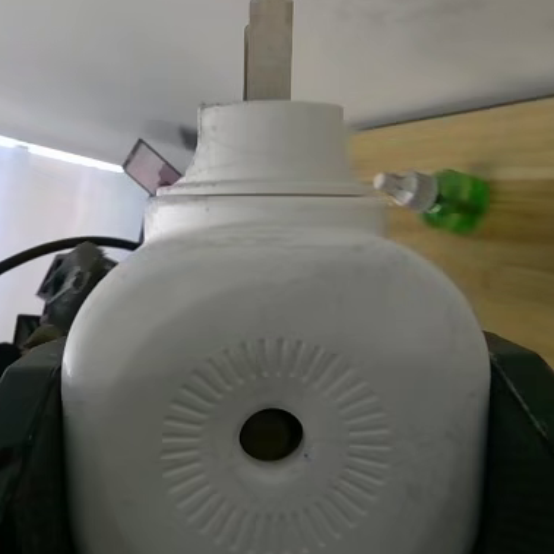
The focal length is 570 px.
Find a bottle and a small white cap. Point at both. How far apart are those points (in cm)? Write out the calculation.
Bottle: pixel (450, 199), depth ≈ 41.2 cm
Small white cap: pixel (411, 189), depth ≈ 40.7 cm
Offset across the image ≈ 3.1 cm
Depth offset = 41.2 - 40.7 = 0.5 cm
Total distance = √(offset across the image² + depth offset²) = √(3.1² + 0.5²) = 3.1 cm
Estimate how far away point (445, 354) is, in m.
0.07
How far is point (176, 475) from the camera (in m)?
0.07
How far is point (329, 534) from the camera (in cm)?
7.2
